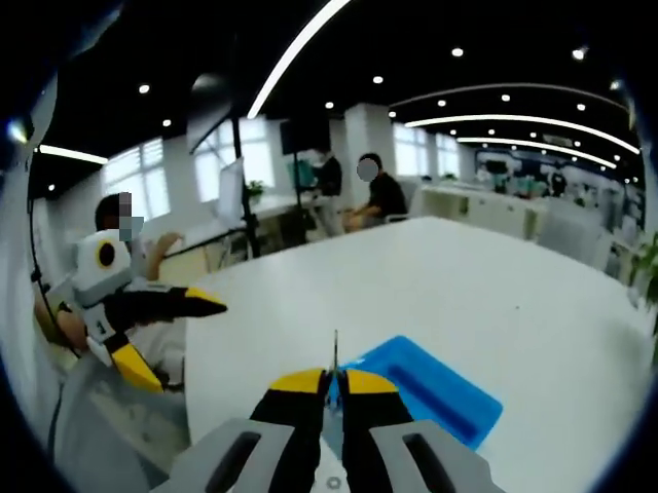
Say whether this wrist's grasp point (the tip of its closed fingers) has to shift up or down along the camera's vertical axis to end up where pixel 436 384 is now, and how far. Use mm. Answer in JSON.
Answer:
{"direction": "down", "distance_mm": 83}

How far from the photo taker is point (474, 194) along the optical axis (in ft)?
7.045

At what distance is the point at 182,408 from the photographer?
0.669ft

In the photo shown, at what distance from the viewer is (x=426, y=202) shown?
2904mm

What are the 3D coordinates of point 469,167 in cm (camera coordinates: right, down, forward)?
(401.8, -278.2, 500.5)

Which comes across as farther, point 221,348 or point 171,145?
point 171,145

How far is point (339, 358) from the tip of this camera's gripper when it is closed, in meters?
0.196

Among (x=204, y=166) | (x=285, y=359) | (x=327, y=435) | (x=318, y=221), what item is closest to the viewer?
(x=327, y=435)

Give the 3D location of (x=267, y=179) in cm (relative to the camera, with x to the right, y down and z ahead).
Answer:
(-117.2, -153.6, 366.9)

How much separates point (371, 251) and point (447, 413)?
0.557 meters

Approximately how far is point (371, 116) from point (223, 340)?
4.007 m

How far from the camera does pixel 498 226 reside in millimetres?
1893

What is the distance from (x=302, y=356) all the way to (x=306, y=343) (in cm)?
3.1

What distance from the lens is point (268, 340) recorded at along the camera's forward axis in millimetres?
351

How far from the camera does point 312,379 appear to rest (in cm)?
8.6

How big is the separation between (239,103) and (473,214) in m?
2.571

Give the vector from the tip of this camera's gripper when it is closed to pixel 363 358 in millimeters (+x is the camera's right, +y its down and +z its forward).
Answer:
(34, 53, 115)

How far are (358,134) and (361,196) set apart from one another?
1.191 meters

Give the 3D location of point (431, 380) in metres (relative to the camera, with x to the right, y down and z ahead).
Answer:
(0.120, 0.142, 0.216)

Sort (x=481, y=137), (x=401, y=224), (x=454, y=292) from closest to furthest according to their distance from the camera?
1. (x=454, y=292)
2. (x=401, y=224)
3. (x=481, y=137)

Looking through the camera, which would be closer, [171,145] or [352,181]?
[171,145]

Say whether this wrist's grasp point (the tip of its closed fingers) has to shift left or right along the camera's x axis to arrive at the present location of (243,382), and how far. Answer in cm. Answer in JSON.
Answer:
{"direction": "left", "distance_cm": 13.3}

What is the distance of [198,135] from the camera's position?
660 mm

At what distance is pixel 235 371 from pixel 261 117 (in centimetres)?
427.0

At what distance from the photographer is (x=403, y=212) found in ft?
6.278

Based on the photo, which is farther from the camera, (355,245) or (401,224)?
(401,224)

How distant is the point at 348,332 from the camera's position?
359 millimetres
